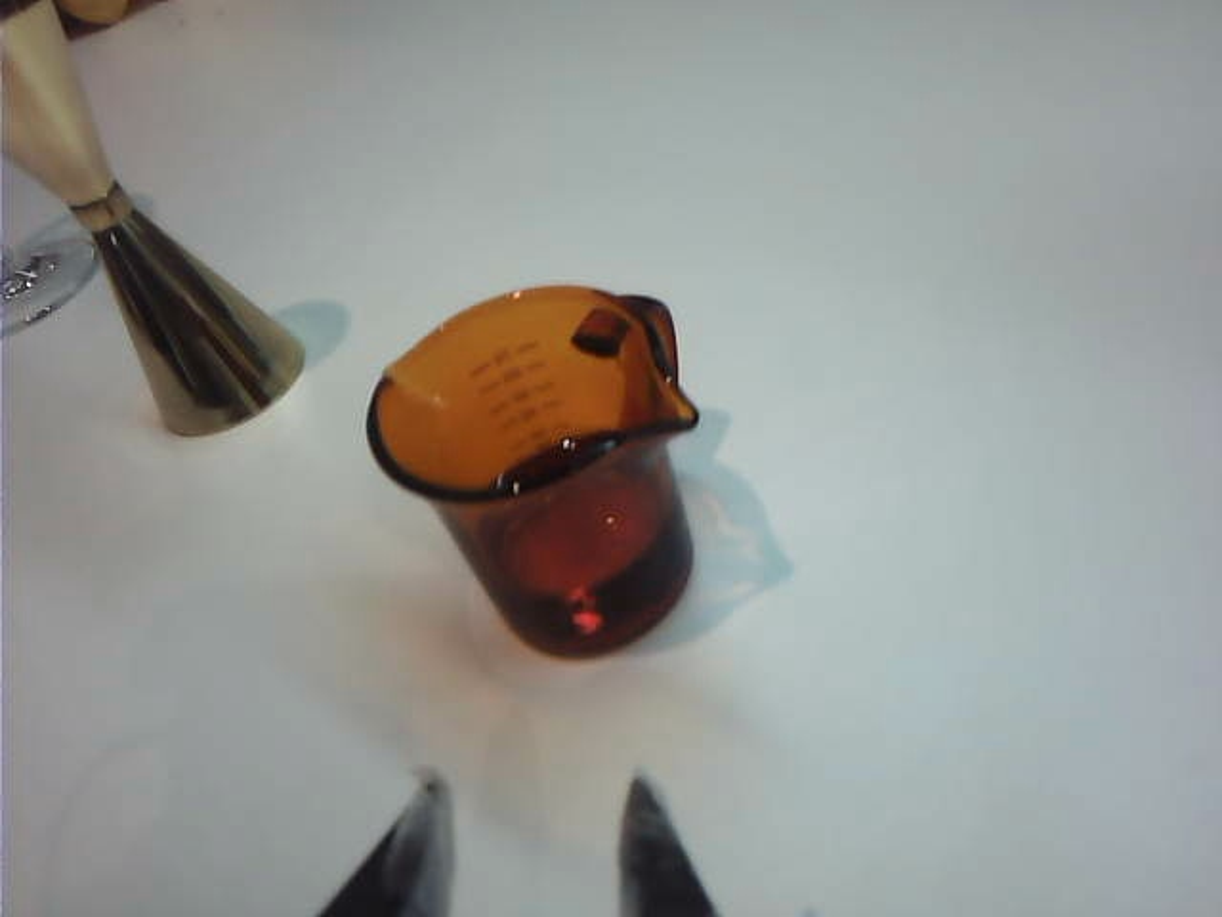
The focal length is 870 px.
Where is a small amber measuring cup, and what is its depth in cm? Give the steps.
Position in the image: (531, 415)
Edges: (463, 312), (683, 586)
Span in pixels = √((683 - 463)² + (586 - 312)²) = 351 px
True span ≈ 7.8 cm
Depth = focal length · true span / span in pixels = 870 · 7.8 / 351 = 19.3 cm
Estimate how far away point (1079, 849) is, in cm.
14.7
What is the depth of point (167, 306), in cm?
26.9
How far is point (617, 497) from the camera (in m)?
0.167
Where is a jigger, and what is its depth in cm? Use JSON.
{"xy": [218, 362], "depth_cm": 28.0}
